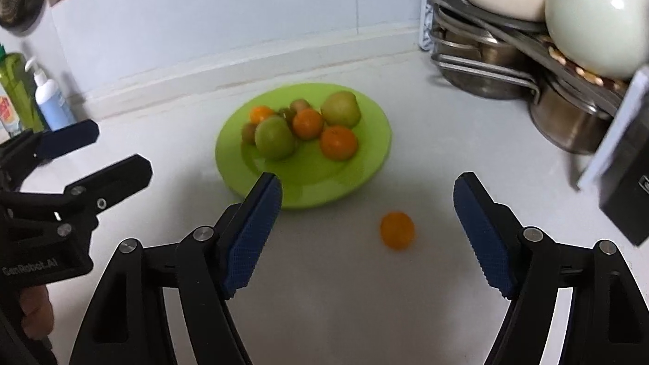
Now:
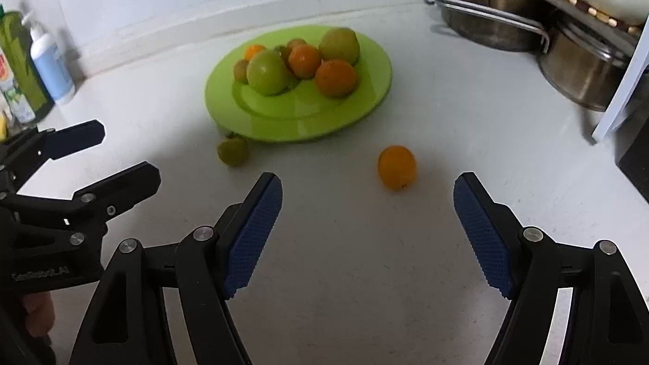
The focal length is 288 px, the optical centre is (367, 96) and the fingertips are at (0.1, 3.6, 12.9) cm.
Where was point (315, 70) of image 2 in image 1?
[319, 134]
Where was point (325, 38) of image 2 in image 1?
[327, 102]
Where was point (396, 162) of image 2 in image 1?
[396, 226]
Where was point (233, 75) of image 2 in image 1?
[241, 136]
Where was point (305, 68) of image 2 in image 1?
[309, 132]
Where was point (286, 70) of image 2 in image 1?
[291, 135]
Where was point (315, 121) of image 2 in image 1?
[319, 187]
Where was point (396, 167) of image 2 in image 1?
[396, 230]
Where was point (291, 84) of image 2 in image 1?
[296, 147]
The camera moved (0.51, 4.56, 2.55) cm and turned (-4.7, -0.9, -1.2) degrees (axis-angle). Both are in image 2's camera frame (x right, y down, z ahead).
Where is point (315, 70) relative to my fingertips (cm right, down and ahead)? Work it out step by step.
Match in image 1: (319, 134)
Lens distortion: small
With the camera's turn undone = (319, 134) rotated by (4.7, 0.9, 1.2) degrees = (323, 109)
Parallax in y = 109 − 70 = 39 px
Pixels from centre = 109 − 96 = 13 px
Depth = (focal length × move down − pixels from centre × move ahead) ÷ parallax = (288 × 4.56 − 13 × 2.55) ÷ 39 = (1313.28 − 33.15) ÷ 39 = 1280.13 ÷ 39 = 32.8 cm
Right of the camera = (x − centre x) × depth ÷ focal length = (315 − 367) × 32.8 ÷ 288 = -5.9 cm
Down from the camera = (y − centre y) × depth ÷ focal length = (70 − 96) × 32.8 ÷ 288 = -3.0 cm
From the fingertips = (right, down, depth) − fingertips = (-5.9, -3.0, 32.8) − (0.1, 3.6, 12.9) = (-6.0, -6.6, 19.9) cm
Would the fingertips close on that exact spot? no
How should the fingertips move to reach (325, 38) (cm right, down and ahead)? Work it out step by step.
Match in image 1: (327, 102)
Lens distortion: small
With the camera's turn undone = (327, 102) rotated by (4.7, 0.9, 1.2) degrees = (332, 78)
Parallax in y = 78 − 38 = 40 px
Pixels from centre = 78 − 96 = -18 px
Depth = (focal length × move down − pixels from centre × move ahead) ÷ parallax = (288 × 4.56 − (-18) × 2.55) ÷ 40 = (1313.28 − (-45.9)) ÷ 40 = 1359.18 ÷ 40 = 34.0 cm
Right of the camera ≈ -5.1 cm
Down from the camera ≈ -7.0 cm
From the fingertips = (right, down, depth) − fingertips = (-5.1, -7.0, 34.0) − (0.1, 3.6, 12.9) = (-5.2, -10.6, 21.1) cm
Would the fingertips close on that exact spot? no
